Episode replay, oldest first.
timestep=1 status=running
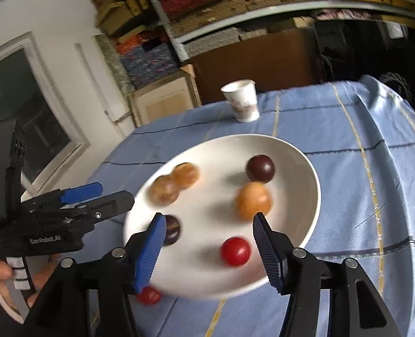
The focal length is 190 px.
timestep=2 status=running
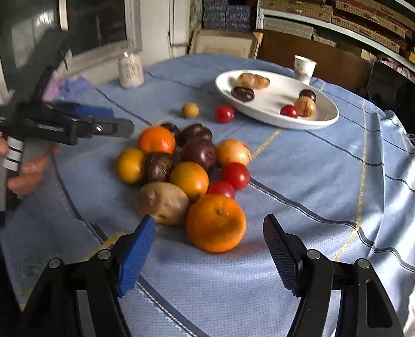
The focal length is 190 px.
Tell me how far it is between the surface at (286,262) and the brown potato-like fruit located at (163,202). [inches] Best guess: 3.8 in.
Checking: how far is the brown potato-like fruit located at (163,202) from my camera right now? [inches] About 5.5 in.
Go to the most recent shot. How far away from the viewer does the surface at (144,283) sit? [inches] That's 4.6 in.
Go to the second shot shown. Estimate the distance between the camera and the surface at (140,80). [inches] About 17.1 in from the camera.
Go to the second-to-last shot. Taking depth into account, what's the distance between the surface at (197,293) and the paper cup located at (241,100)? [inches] approx 14.2 in
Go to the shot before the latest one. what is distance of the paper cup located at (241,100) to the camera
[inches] 14.9 in or so.
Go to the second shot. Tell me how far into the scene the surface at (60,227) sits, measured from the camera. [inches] Estimated at 5.1 in.
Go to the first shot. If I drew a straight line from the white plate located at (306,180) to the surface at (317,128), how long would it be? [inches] Roughly 6.3 in.
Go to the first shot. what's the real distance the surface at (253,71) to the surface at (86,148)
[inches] ~52.5 in
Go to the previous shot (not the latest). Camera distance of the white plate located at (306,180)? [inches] Its depth is about 7.7 in.
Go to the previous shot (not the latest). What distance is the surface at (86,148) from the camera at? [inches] It's 49.0 in away.
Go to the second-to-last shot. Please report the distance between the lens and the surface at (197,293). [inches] Around 5.5 in.
